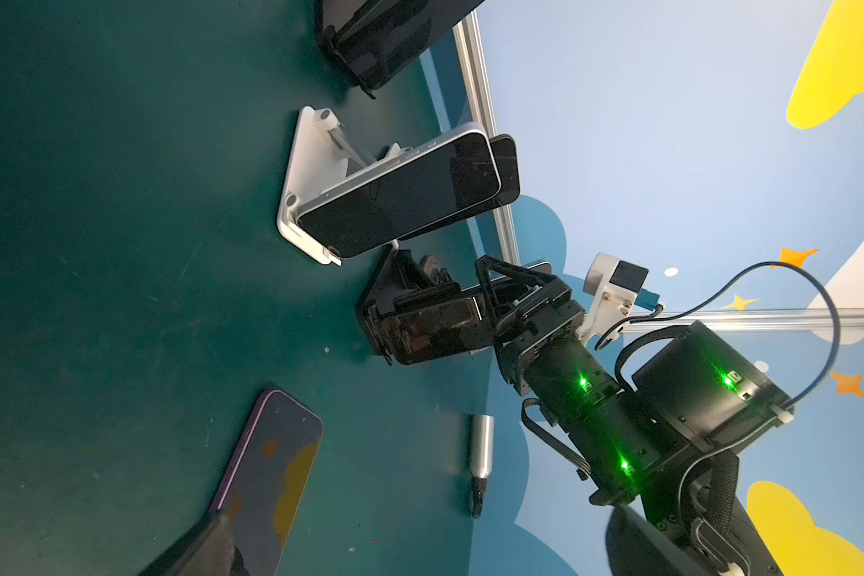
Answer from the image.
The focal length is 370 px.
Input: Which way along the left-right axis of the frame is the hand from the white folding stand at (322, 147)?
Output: right
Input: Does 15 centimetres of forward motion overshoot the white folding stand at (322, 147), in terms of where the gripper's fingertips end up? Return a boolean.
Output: false
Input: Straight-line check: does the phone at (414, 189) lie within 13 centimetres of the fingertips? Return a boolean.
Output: false
